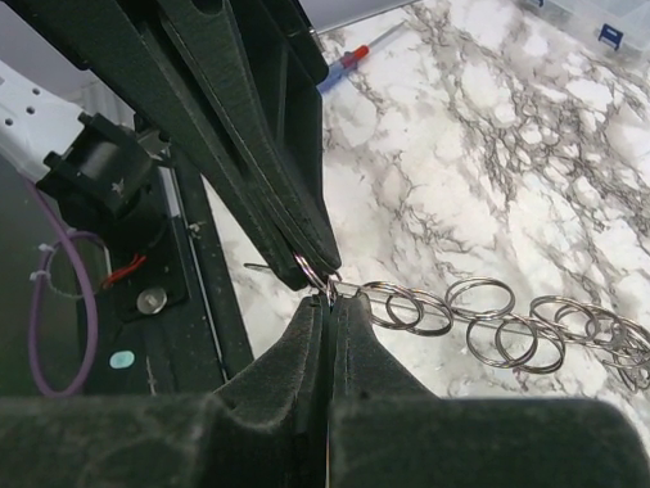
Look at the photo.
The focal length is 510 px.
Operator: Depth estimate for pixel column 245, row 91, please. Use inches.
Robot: 5.4 inches
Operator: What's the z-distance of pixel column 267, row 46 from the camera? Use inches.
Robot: 6.6 inches
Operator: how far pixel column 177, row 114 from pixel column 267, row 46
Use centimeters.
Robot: 4.6 centimeters
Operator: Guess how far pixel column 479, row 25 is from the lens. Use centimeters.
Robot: 65.6 centimeters
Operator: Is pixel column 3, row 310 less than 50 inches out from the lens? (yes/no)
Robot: yes
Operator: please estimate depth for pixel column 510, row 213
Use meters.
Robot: 0.496 meters
